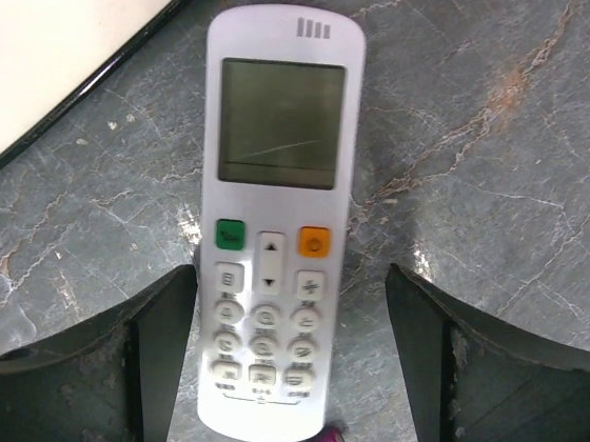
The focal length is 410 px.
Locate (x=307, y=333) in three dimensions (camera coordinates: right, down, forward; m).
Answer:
(0.004, 0.037, 0.135)

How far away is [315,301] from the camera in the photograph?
13.2 cm

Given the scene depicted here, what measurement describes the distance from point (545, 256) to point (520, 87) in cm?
6.1

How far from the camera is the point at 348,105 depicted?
0.120 meters

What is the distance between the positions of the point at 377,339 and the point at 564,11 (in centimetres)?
12.8

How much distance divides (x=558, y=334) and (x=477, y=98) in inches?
3.73

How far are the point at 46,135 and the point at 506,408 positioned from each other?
0.161 meters

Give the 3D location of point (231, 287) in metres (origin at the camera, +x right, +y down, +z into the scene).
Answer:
(-0.023, 0.024, 0.151)

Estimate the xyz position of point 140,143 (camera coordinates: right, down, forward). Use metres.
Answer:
(-0.055, -0.028, 0.146)

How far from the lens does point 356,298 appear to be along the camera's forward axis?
15.6 cm

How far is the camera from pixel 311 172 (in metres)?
0.123

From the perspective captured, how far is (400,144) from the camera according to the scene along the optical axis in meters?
0.142

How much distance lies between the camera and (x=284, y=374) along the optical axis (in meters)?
0.139

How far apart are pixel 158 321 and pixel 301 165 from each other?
6.0cm

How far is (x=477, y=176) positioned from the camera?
14.4 centimetres

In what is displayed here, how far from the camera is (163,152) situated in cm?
14.7

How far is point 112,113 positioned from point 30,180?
41 mm

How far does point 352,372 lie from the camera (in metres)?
0.163

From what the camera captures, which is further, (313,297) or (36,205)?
(36,205)

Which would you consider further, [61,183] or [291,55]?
[61,183]

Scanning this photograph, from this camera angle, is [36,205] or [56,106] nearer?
[56,106]
